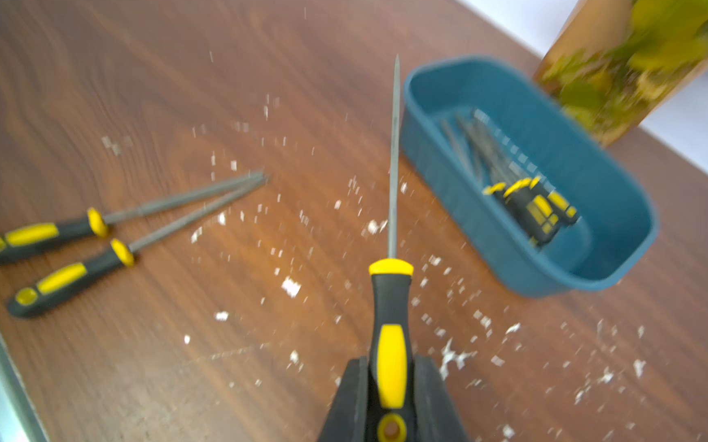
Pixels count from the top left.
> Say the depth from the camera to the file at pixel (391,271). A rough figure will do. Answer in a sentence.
Judging by eye, the file at pixel (391,271) is 11 centimetres from the camera.
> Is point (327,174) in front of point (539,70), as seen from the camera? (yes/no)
Yes
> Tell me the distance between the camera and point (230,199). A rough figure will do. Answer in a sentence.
Point (230,199) sits 27 centimetres from the camera.
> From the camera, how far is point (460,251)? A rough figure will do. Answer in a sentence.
The depth of point (460,251) is 27 centimetres.
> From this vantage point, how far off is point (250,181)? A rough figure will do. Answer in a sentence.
From the viewpoint of this photo, point (250,181) is 28 centimetres away.
